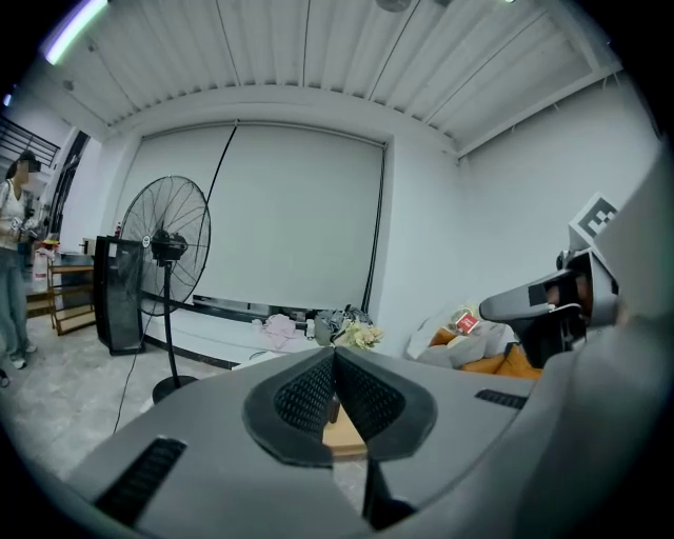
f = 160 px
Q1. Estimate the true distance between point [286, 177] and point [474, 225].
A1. 215.1cm

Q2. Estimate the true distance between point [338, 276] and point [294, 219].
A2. 69.1cm

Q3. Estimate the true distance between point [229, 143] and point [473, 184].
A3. 289.6cm

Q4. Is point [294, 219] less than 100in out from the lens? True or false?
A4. true

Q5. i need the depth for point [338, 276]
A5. 154.5cm

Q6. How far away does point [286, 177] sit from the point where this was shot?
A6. 140.5cm

